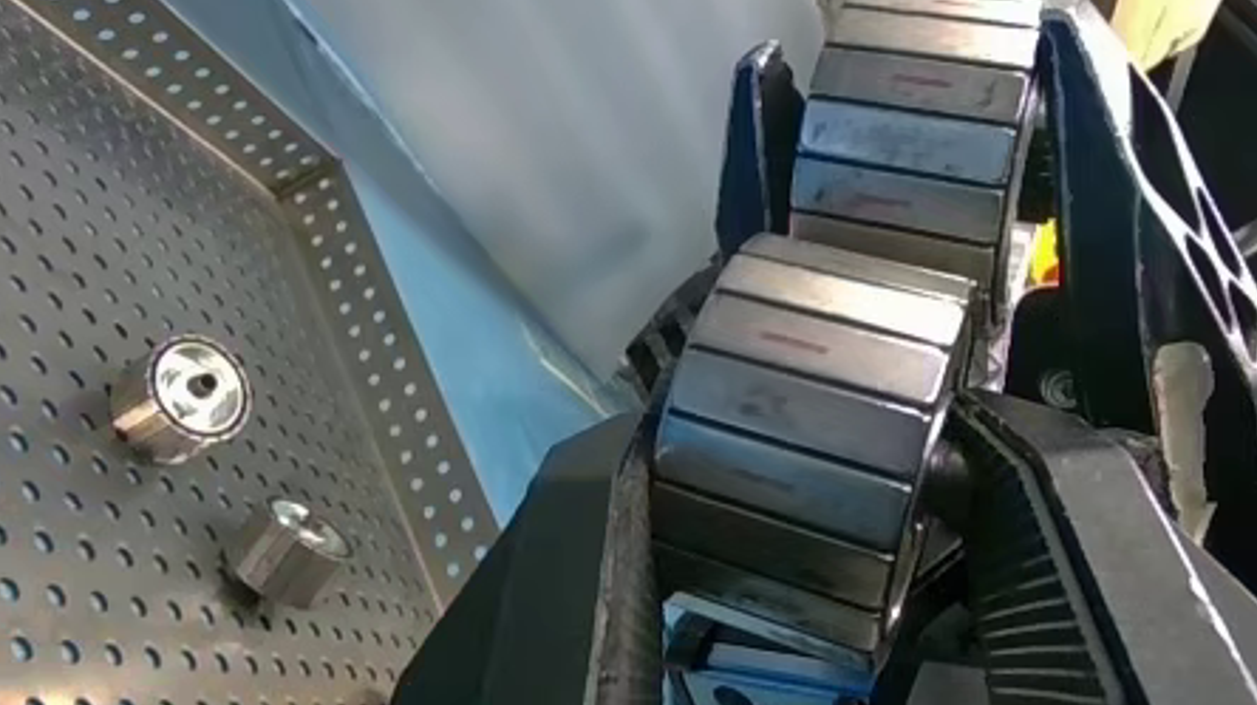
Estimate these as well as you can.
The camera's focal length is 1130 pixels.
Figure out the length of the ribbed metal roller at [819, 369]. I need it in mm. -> About 34 mm.
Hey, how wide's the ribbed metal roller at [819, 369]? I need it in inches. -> About 0.9 in.
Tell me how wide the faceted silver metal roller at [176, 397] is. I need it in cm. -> About 4.2 cm.
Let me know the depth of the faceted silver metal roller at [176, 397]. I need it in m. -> About 0.357 m.
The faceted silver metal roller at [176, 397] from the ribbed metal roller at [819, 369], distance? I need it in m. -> About 0.318 m.
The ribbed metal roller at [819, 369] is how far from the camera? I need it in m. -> About 0.094 m.
